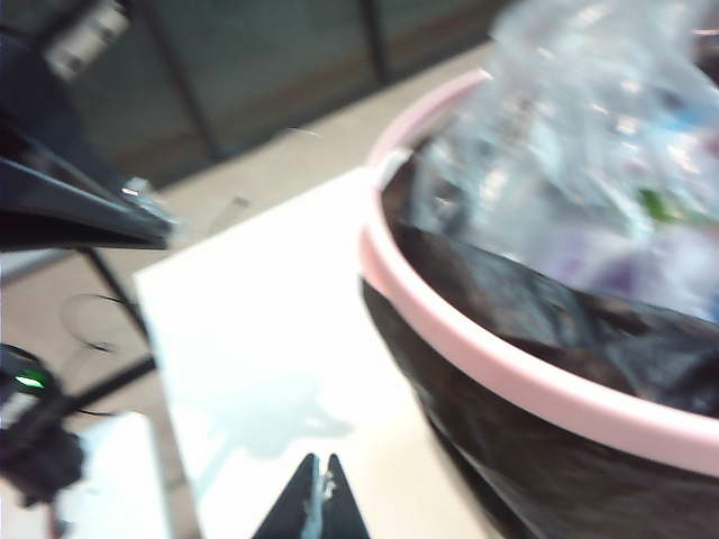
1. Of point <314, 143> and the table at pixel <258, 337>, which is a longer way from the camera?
That would be point <314, 143>.
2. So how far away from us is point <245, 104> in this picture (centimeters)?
Close to 275.5 cm.
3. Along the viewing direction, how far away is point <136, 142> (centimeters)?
261.0 cm, roughly.
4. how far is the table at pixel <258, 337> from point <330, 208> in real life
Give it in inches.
Best guess: 9.6 in.
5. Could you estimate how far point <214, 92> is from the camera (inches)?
Around 104.4 in.
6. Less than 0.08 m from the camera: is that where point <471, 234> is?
no
